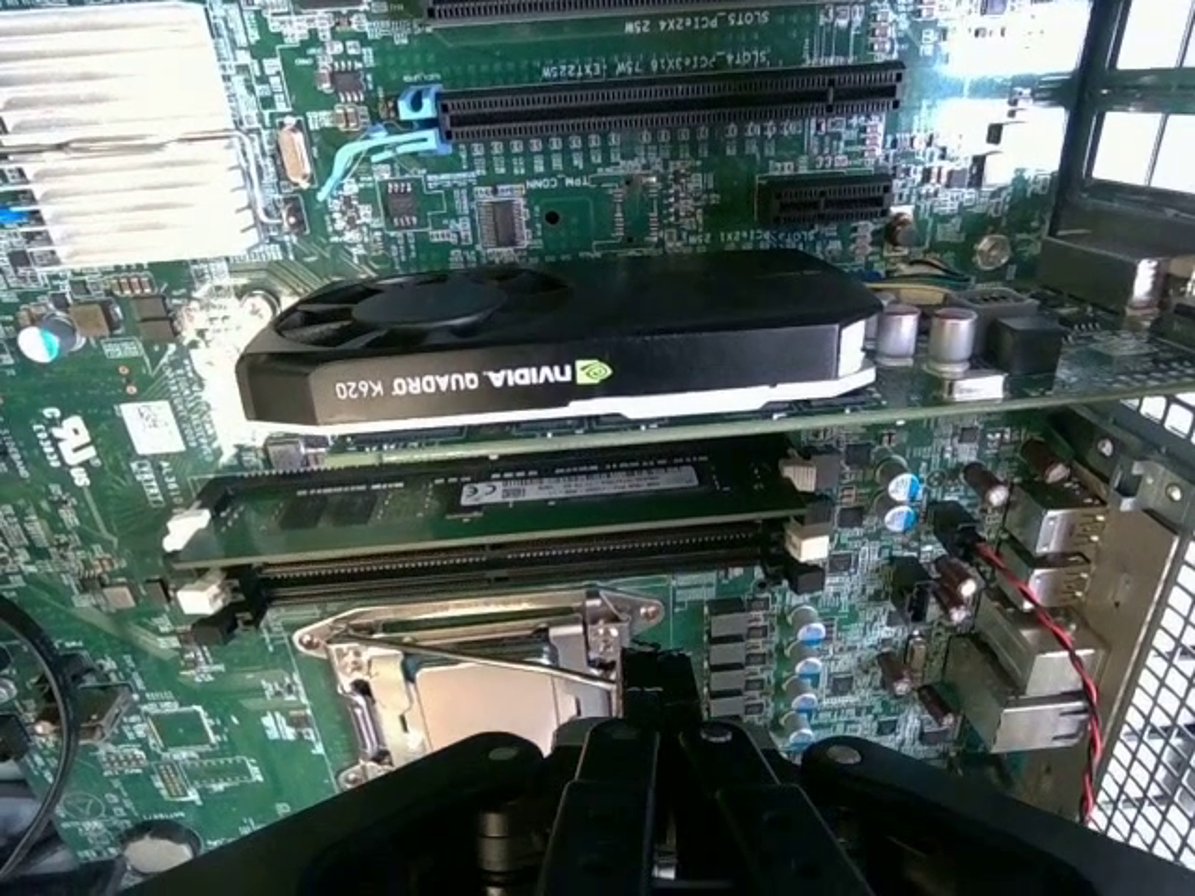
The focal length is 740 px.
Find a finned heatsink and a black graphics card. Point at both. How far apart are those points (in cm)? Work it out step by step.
Finned heatsink: pixel (122, 168), depth ~ 13.8 cm
Black graphics card: pixel (732, 331), depth ~ 9.7 cm
Gap across the image ~ 11.5 cm
Depth gap = 13.8 - 9.7 = 4.1 cm
Distance = sqrt(gap across the image**2 + depth gap**2) = sqrt(11.5**2 + 4.1**2) = 12.2 cm
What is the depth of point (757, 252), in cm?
13.8
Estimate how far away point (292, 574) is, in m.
0.192
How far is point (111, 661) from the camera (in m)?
0.203
